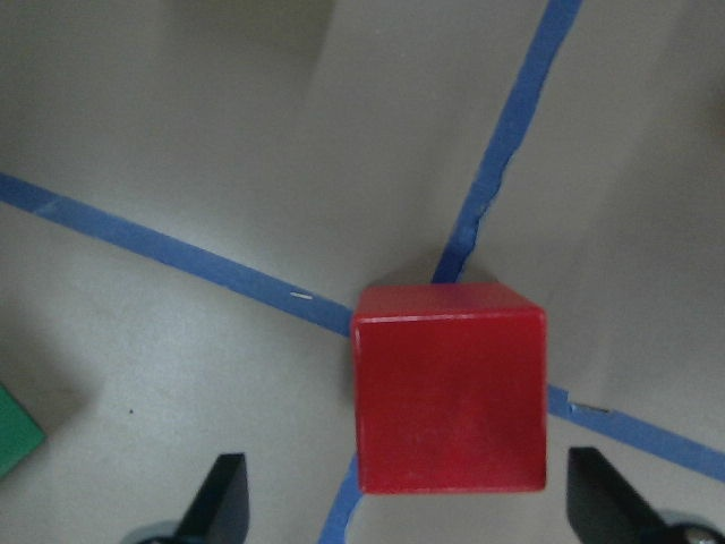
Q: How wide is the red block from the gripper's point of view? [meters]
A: 0.049 metres
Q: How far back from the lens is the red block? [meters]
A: 0.135 metres
